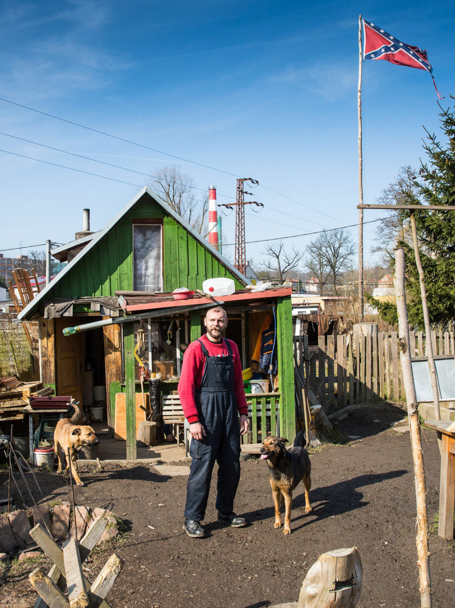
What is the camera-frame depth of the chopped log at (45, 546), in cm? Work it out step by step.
Edges: (30, 530), (65, 572)
Actual span parallel to the image plane ≈ 30.5 cm
Span in pixels = √((65 − 30)² + (572 − 530)²) = 55 px
Focal length ≈ 490 px
Distance from the camera = focal length × actual span ÷ span in pixels = 490 × 30.5 ÷ 55 = 271.7 cm
